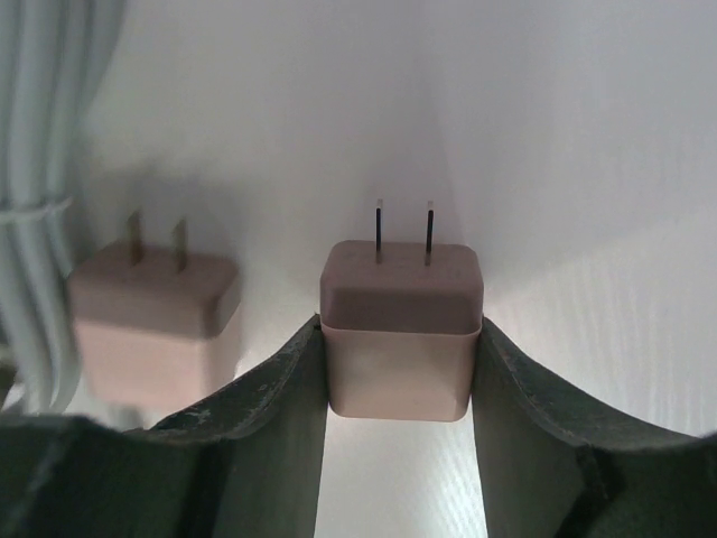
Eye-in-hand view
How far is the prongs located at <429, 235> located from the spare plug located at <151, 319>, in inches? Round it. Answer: Around 3 in, point to point.
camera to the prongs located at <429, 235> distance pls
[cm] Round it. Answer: It's 14 cm away.
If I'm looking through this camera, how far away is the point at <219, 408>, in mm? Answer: That's 83 mm.
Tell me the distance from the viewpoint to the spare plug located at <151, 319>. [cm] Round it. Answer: Depth: 14 cm.
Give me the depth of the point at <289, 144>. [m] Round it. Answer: It's roughly 0.14 m from the lens.
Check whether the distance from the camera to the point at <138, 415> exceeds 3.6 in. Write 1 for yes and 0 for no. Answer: 1
